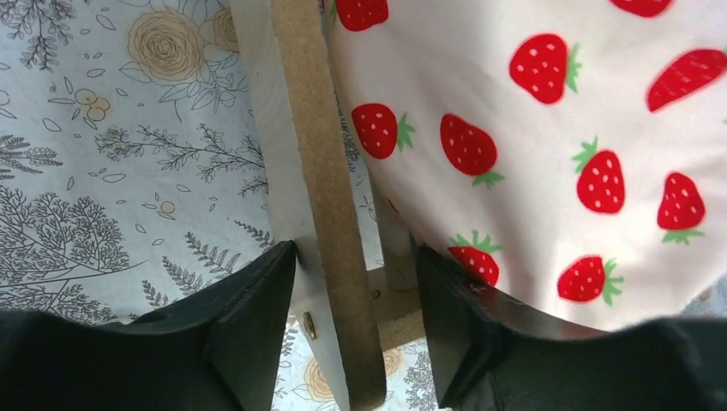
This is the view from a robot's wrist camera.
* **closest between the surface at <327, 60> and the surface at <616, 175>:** surface at <327, 60>
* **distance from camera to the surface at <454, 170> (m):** 0.115
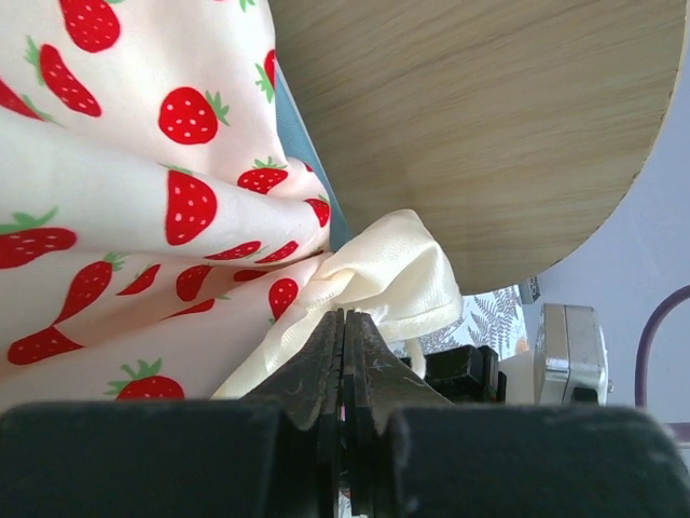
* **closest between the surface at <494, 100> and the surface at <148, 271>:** surface at <148, 271>
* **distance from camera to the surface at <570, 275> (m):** 0.642
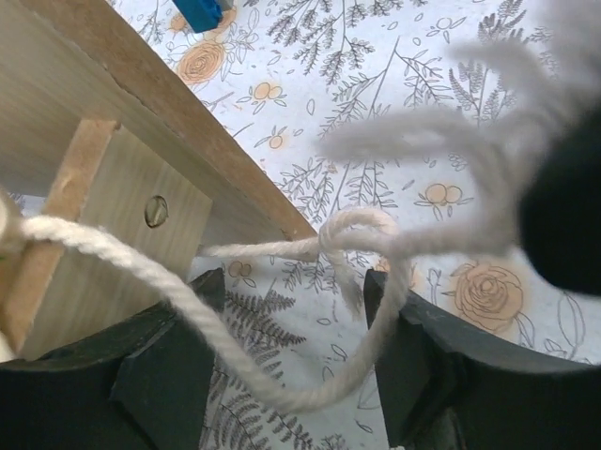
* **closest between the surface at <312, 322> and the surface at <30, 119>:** surface at <30, 119>
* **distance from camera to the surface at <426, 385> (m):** 0.080
